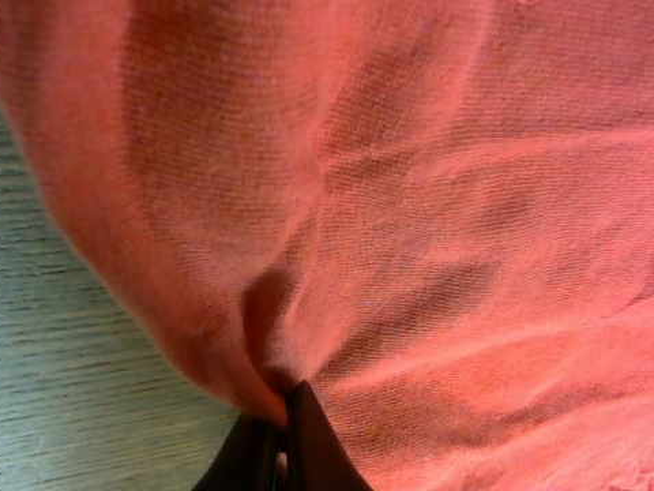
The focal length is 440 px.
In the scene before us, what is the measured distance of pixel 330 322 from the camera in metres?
0.091

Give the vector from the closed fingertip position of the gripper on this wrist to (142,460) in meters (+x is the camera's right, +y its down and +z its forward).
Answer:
(-0.032, 0.014, 0.001)

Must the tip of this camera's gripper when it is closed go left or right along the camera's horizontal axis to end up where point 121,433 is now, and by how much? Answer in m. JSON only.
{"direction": "left", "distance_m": 0.033}

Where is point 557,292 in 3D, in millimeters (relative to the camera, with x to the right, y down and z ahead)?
(57, 12, 115)

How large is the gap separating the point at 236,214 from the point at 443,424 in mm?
97

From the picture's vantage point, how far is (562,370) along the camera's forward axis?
0.142 meters

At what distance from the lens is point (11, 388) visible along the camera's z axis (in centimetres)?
7.2

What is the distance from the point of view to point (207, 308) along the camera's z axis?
0.248 ft

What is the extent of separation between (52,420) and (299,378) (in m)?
0.049

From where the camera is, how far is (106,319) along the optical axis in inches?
2.82

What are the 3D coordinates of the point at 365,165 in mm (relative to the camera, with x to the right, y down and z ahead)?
(6, -14, 76)

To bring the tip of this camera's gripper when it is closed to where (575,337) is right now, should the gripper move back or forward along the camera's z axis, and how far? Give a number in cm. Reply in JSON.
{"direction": "forward", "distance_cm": 3.9}

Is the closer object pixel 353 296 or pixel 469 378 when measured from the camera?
pixel 353 296

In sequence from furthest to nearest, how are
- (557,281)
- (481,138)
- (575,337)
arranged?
1. (575,337)
2. (557,281)
3. (481,138)

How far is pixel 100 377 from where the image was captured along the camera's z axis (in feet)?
0.255

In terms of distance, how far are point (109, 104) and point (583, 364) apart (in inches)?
6.01

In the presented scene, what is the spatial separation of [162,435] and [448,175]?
0.080 m

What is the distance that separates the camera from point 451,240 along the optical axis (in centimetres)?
9.3

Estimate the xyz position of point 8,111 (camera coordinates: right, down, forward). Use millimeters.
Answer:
(-38, -16, 50)

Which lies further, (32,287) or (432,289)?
(432,289)

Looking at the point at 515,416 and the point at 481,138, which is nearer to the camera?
the point at 481,138

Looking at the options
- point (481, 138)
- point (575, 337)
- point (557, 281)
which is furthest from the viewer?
point (575, 337)

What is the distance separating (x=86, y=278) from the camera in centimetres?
6.6

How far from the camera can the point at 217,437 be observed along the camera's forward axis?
99 millimetres

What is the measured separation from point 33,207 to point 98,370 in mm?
34

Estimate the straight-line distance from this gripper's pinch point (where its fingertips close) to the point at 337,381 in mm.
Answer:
14
